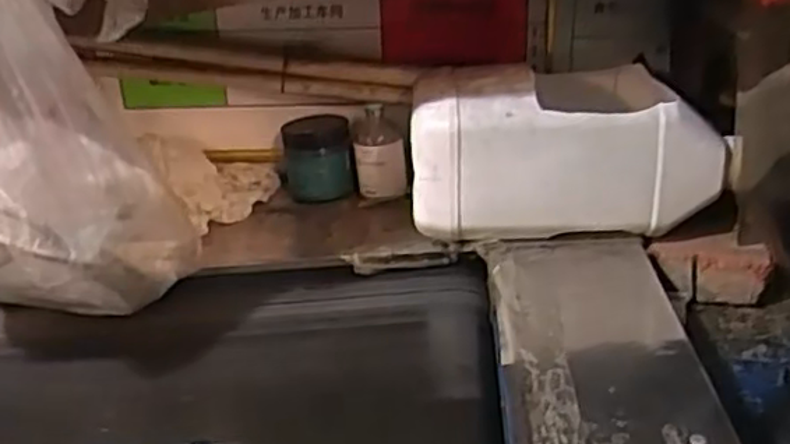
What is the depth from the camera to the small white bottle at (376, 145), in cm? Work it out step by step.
Edges: (374, 104), (384, 198)
True size across the view ≈ 10.0 cm
Apparent size = √((384 − 374)² + (198 − 104)²) = 95 px
Focal length ≈ 830 px
Depth = focal length × true size / apparent size = 830 × 10.0 / 95 = 87.4 cm
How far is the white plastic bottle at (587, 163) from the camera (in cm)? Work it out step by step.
Edges: (412, 153), (727, 148)
True size across the view ≈ 28.6 cm
Apparent size = √((727 − 412)² + (153 − 148)²) = 315 px
Depth = focal length × true size / apparent size = 830 × 28.6 / 315 = 75.4 cm
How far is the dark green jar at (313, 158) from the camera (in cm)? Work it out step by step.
Edges: (317, 114), (317, 202)
True size across the view ≈ 9.5 cm
Apparent size = 202 − 114 = 88 px
Depth = focal length × true size / apparent size = 830 × 9.5 / 88 = 89.6 cm
